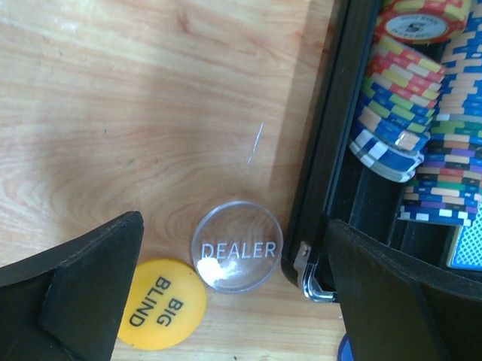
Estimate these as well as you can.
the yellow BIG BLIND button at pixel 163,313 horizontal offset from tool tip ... left by 3cm
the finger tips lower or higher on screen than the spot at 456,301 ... higher
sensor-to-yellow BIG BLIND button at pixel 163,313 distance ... 16cm
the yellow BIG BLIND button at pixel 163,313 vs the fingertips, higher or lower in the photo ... lower
